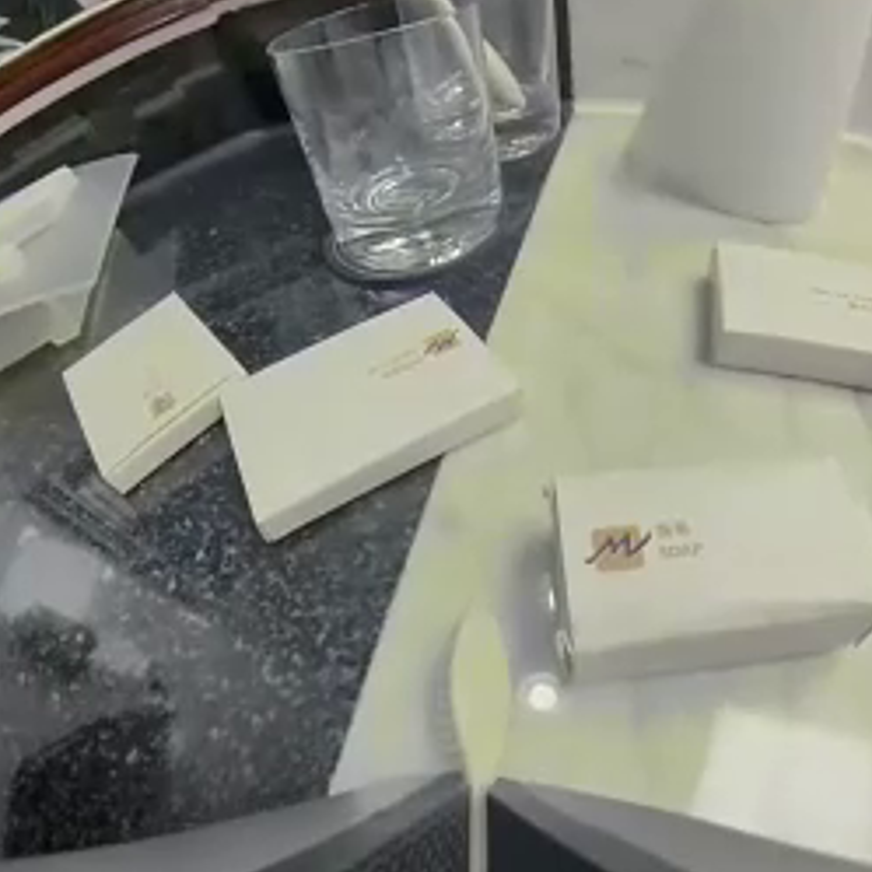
the white box at (397, 386) how wide
Report lengths in cm.
Answer:
8.0 centimetres
Calculate the distance from the white box at (397, 386) to the cup at (383, 89). Report lengths in cm.
Answer:
10.2 centimetres
Let me know the depth of the cup at (383, 89). Report lengths in cm.
Answer:
14.6 centimetres
For this image, determine the depth of the white box at (397, 386). Report lengths in cm.
Answer:
15.4 centimetres
